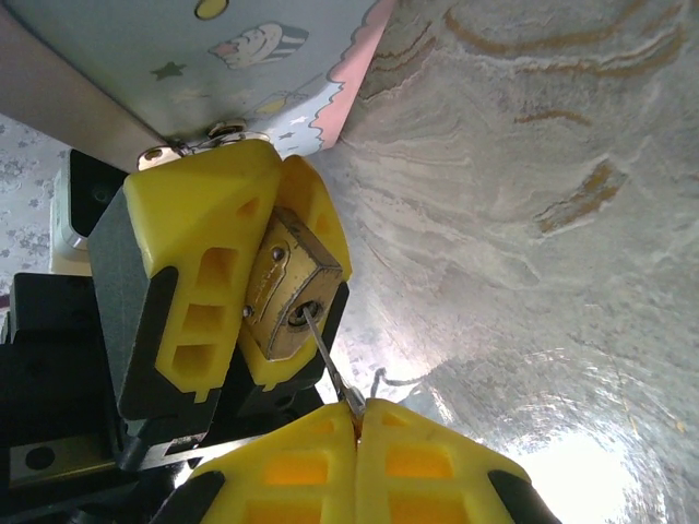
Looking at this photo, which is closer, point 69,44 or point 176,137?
point 69,44

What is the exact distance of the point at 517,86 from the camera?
80mm

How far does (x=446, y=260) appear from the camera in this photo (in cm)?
13.8

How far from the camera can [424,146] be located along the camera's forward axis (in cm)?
12.4

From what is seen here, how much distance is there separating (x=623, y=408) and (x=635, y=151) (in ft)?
0.172

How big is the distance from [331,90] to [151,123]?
5.2cm

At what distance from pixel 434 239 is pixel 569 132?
7.1cm

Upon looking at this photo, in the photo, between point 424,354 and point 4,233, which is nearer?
point 424,354

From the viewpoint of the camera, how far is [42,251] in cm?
65.6

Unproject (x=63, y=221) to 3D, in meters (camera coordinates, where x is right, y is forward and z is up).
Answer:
(-0.105, 0.154, 0.015)

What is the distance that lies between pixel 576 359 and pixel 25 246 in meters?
0.785

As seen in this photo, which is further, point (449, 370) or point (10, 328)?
point (449, 370)

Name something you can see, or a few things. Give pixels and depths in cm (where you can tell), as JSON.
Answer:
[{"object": "key", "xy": [328, 366]}, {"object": "padlock", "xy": [286, 300], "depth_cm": 9.7}]

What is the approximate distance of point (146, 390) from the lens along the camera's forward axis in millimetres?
99

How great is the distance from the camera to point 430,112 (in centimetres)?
11.4

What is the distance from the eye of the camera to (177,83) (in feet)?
0.289

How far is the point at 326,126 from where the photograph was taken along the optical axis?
155mm

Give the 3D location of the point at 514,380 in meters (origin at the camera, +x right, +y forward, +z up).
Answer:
(0.048, 0.123, -0.034)
